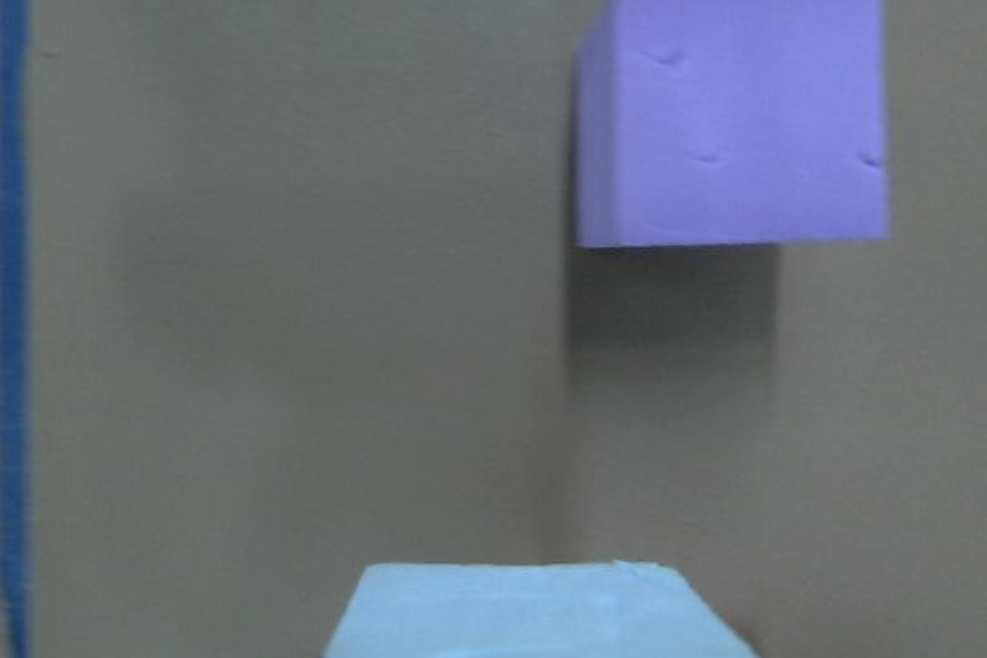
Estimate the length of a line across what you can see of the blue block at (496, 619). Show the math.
Physical size ≈ 6.5 cm
Opposite edges: (342, 619), (720, 619)
Size in the image = 720 − 342 = 378 px
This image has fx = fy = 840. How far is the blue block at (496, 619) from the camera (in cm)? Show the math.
Depth = focal length × physical size / size in the image = 840 × 6.5 / 378 = 14.4 cm
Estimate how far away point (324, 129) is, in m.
0.243
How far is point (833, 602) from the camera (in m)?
0.243
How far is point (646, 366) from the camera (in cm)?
24.3
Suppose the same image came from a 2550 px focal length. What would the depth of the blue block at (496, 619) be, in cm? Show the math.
Depth = focal length × physical size / size in the image = 2550 × 6.5 / 378 = 43.8 cm
